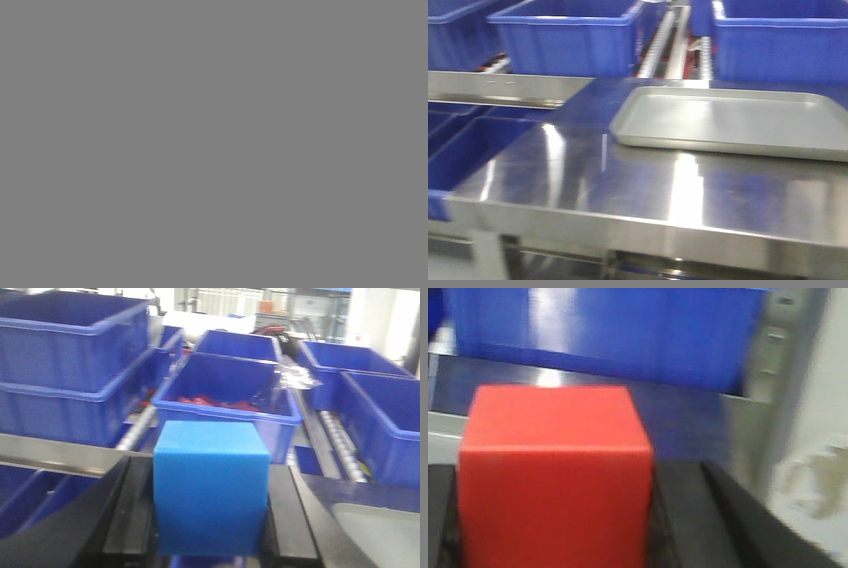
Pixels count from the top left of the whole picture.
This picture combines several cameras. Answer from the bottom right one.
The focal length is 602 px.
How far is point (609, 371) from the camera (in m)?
0.678
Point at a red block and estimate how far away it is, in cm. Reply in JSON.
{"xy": [554, 494], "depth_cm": 11.2}
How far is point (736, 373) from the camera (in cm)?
65.7
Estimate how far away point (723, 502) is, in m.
0.097
